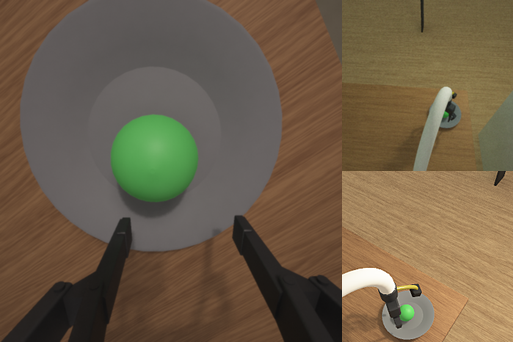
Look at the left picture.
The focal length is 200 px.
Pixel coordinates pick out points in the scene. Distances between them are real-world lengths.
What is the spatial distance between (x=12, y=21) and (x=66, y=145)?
0.104 metres

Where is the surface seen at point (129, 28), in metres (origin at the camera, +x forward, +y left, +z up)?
(0.151, 0.031, 0.107)

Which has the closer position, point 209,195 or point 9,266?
point 209,195

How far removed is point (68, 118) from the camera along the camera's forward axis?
0.568ft

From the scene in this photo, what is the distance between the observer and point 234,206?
0.191 m

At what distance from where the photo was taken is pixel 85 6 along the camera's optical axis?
13.9 centimetres

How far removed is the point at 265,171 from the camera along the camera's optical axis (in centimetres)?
18.0

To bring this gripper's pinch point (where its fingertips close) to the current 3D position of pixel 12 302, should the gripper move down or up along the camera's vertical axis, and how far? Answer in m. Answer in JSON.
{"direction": "down", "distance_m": 0.117}

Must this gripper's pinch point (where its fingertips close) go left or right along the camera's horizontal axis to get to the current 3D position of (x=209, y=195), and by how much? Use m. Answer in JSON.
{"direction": "right", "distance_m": 0.030}

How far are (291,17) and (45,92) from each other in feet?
0.680

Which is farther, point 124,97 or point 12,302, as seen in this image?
point 12,302

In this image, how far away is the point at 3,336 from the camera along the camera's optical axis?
10.09 inches

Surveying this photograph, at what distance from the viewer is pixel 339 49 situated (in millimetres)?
554

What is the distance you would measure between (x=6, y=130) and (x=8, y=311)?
0.729ft

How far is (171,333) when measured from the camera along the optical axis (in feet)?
0.865

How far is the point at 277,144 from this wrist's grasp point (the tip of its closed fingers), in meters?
0.107

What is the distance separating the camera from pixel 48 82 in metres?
0.157

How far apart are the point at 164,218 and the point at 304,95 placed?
0.570 ft

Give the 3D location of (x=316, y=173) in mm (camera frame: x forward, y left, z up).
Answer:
(205, -148, -2)

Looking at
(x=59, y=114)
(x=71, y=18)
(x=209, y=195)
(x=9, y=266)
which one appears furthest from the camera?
(x=9, y=266)

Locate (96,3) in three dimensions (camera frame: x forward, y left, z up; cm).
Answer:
(13.9, 5.1, 11.6)

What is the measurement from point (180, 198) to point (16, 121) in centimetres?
16.7

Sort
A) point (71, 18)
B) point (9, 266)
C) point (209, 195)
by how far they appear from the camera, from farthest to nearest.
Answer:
point (9, 266)
point (209, 195)
point (71, 18)

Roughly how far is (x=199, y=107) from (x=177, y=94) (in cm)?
2.3

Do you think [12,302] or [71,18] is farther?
[12,302]

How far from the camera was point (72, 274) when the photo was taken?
232mm

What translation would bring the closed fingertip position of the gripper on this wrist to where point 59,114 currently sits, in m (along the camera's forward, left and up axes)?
(0.026, 0.102, 0.088)
